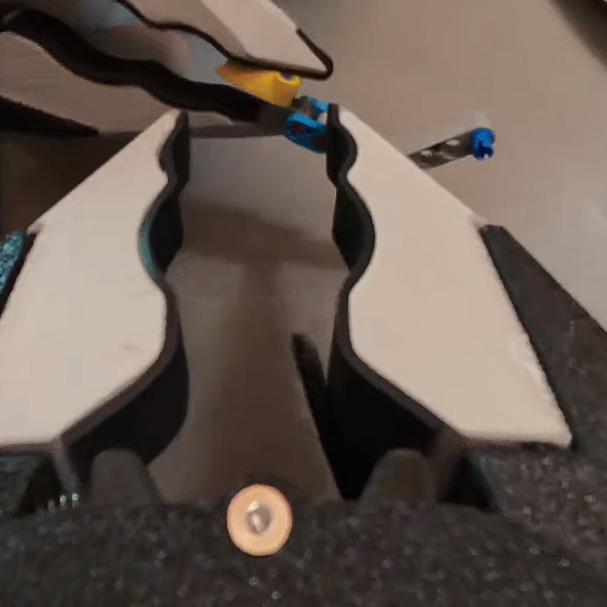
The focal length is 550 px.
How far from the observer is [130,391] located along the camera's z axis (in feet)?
0.231

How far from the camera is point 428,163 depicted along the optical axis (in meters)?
0.182

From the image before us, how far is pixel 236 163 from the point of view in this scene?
214 millimetres

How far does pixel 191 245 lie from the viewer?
0.209 meters

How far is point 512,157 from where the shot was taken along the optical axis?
20.3 centimetres

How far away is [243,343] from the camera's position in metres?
0.199

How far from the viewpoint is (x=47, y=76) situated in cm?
14.6
